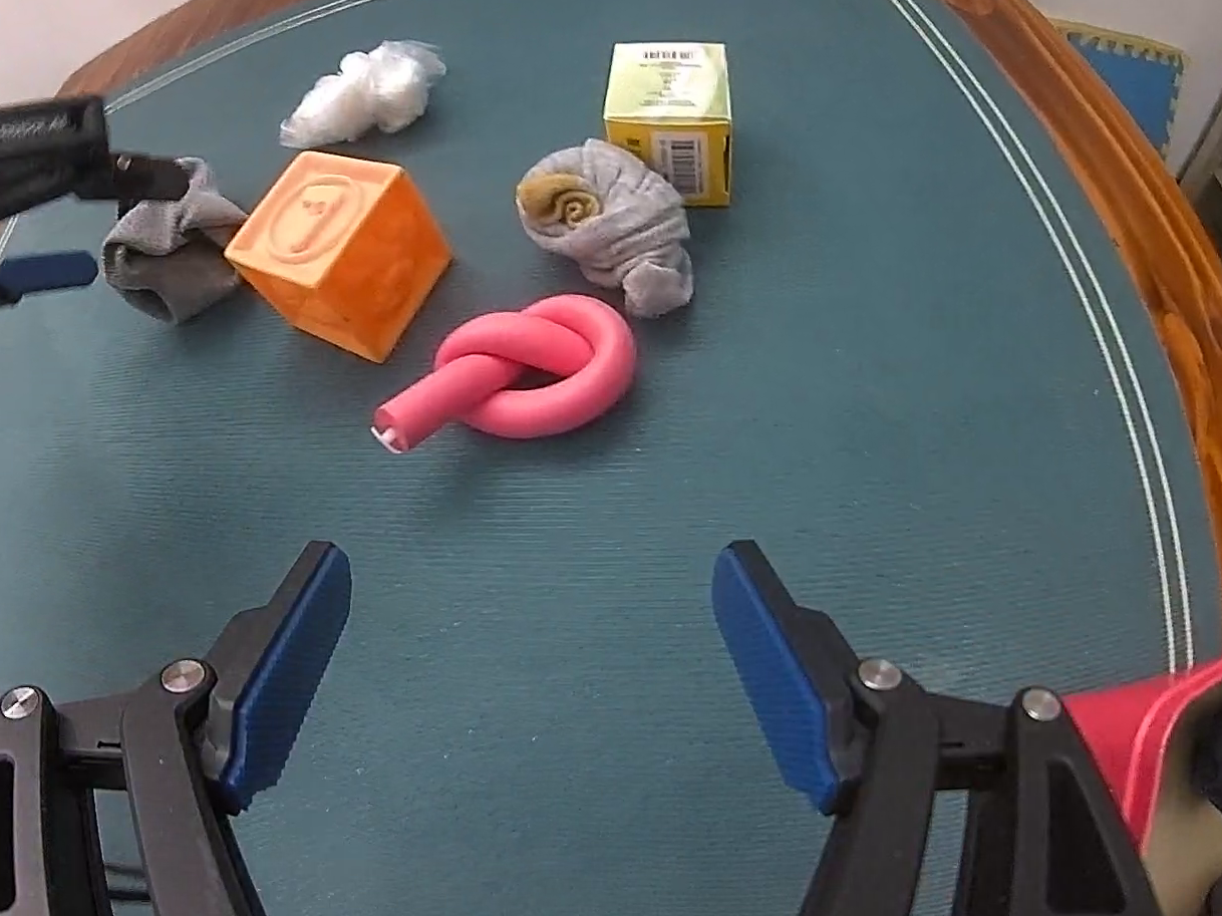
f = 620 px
If the orange cube located at (344, 249) were in the middle of the frame, which direction, right or left, would the camera turn to put the pink knotted tube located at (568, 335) there instead?
right
Does moving the orange cube located at (344, 249) a short way to the right in the image take it farther from the pink knotted tube?
no
